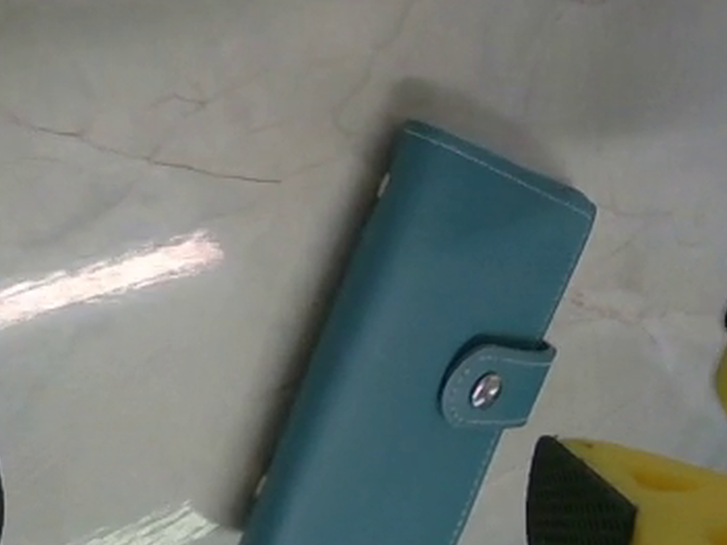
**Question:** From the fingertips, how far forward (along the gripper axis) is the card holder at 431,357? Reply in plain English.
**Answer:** Roughly 8.1 centimetres ahead of the tips.

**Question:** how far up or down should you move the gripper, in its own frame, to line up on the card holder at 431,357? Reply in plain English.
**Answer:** Move the gripper 4.7 centimetres down.

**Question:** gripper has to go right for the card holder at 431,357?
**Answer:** yes

